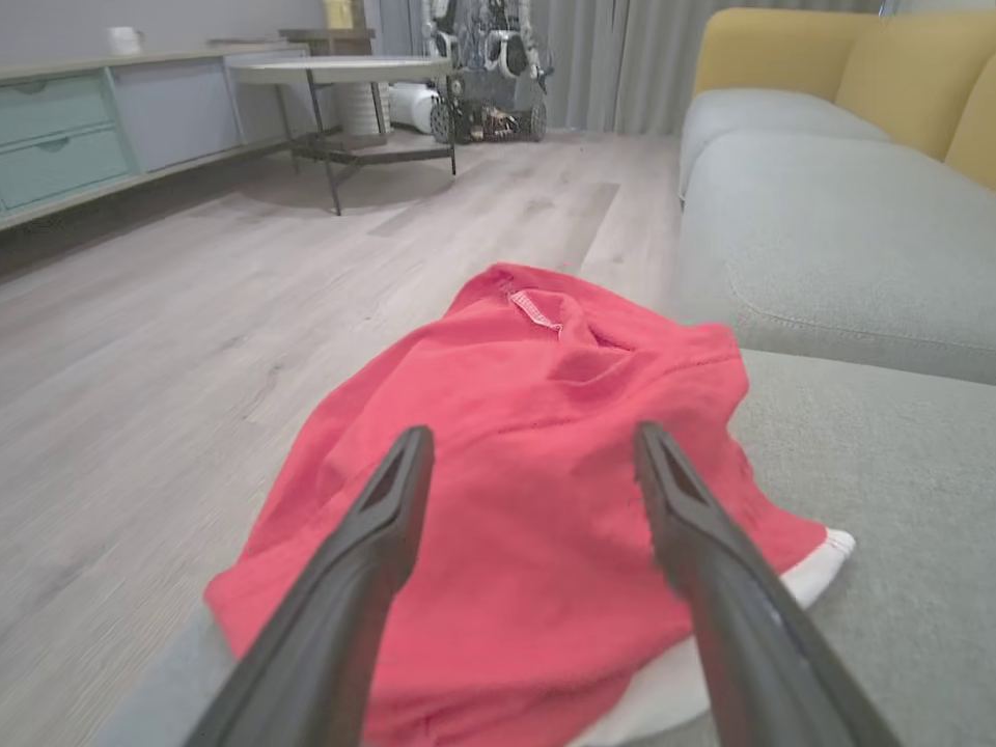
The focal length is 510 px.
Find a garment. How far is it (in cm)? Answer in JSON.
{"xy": [530, 488], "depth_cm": 16.9}
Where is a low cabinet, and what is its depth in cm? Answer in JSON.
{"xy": [1, 135], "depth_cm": 126.5}
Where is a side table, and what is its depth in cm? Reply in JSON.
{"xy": [343, 73], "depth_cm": 162.3}
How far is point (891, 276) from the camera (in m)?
0.547
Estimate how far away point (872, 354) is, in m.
0.501
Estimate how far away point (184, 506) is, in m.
0.747
